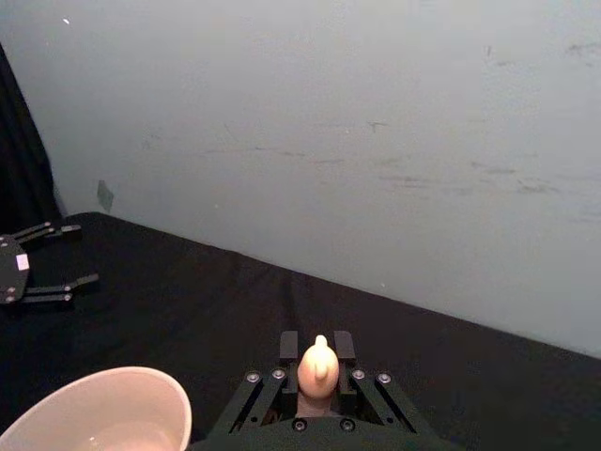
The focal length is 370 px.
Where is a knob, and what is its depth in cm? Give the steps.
Position in the image: (319, 363)
Opposite edges: (297, 375), (337, 376)
Apparent span = sqrt((337 - 297)^2 + (376 - 375)^2) = 40 px
Real span ≈ 1.5 cm
Distance from the camera = focal length * real span / apparent span = 370 * 1.5 / 40 = 13.9 cm
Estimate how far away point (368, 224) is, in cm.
45.9
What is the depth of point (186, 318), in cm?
46.0
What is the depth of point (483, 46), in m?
0.32
